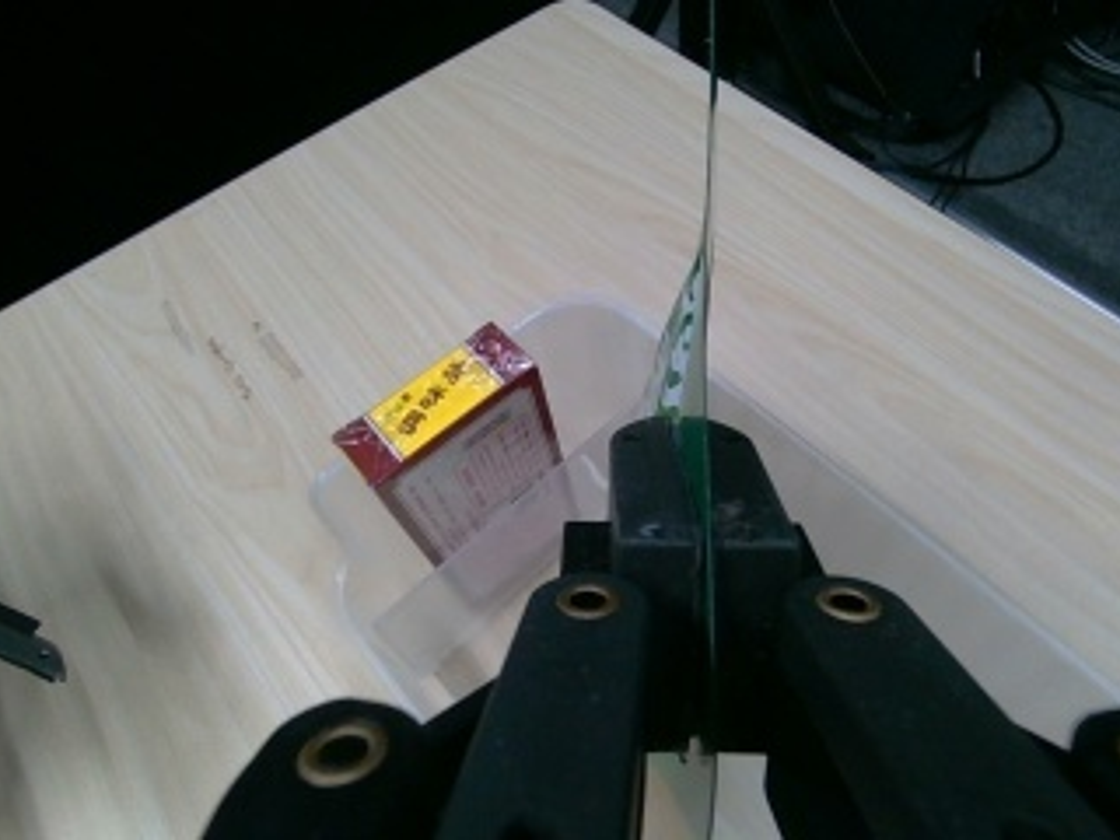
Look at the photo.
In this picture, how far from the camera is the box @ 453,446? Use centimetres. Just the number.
22.2
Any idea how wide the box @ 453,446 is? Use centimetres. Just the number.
5.8
